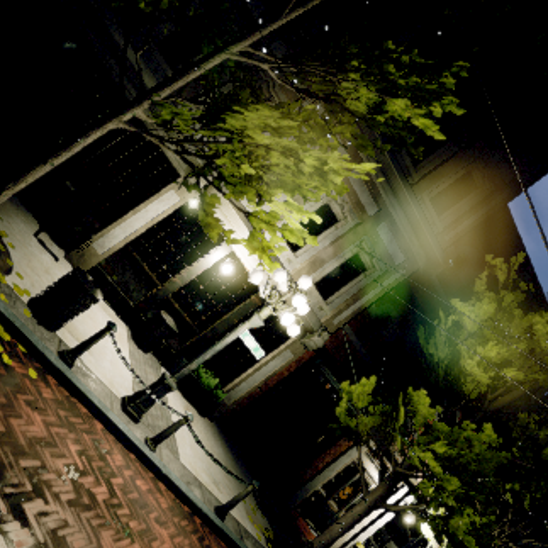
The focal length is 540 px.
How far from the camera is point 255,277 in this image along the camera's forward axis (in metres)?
8.86

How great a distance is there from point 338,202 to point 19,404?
8641 mm

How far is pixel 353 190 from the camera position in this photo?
42.7 ft

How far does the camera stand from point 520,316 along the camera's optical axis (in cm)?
1138

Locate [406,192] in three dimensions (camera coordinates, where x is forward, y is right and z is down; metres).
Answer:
(13.17, 3.31, -2.05)

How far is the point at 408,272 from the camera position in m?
14.2

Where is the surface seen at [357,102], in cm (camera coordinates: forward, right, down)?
(805, 128, -261)

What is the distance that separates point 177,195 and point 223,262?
6.32 ft

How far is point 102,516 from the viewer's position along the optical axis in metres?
6.54

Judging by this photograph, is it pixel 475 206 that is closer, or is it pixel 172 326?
pixel 172 326

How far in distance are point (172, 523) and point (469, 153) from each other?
10.8m

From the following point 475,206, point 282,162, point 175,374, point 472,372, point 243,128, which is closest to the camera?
point 243,128

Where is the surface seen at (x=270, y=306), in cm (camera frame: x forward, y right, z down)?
(907, -2, 51)

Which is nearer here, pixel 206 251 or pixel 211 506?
pixel 211 506

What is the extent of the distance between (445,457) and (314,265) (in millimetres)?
5325

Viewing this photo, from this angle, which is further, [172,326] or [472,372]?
[172,326]

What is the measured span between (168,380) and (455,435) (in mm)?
5815

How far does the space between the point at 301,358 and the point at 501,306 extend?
5491 millimetres

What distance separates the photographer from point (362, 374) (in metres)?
15.4

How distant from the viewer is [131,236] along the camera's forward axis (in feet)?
39.0

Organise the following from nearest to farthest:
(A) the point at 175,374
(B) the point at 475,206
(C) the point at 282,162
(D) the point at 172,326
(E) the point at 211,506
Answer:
(C) the point at 282,162, (A) the point at 175,374, (E) the point at 211,506, (D) the point at 172,326, (B) the point at 475,206

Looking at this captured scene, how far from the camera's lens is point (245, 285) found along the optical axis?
13208mm

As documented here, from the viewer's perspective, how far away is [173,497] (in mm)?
8892
